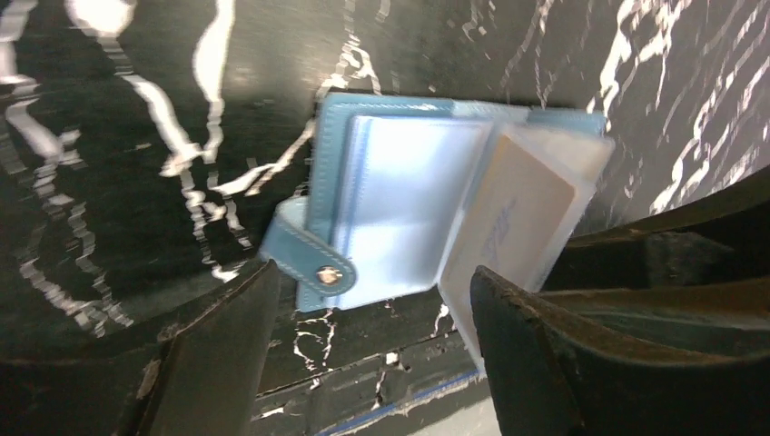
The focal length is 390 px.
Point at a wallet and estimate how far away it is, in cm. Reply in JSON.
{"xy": [453, 182], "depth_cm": 17.8}
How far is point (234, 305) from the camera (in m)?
0.10
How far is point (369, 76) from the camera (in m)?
0.14
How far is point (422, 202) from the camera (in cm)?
17.5
